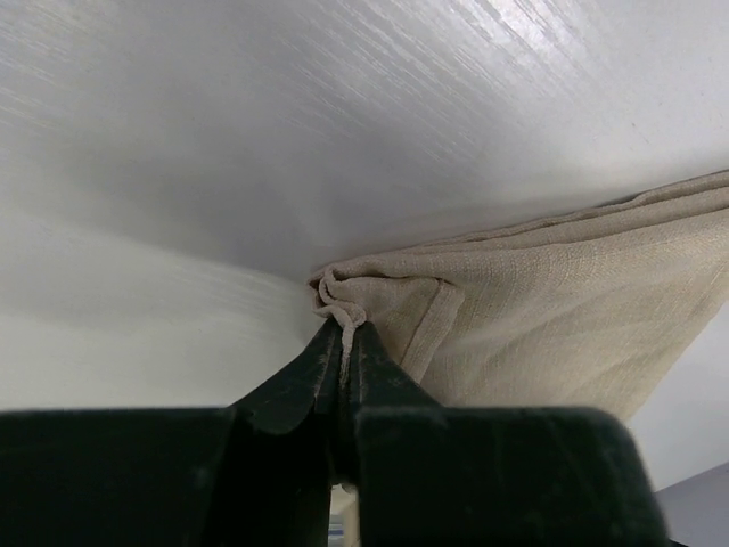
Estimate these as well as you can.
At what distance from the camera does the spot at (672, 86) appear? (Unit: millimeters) 126 mm
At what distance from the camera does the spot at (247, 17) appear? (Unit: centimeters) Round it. 9 cm
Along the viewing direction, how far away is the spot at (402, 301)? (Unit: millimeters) 151 mm
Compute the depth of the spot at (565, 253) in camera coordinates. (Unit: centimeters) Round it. 15 cm
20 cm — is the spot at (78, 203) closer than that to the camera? yes
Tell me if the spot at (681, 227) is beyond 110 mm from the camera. yes
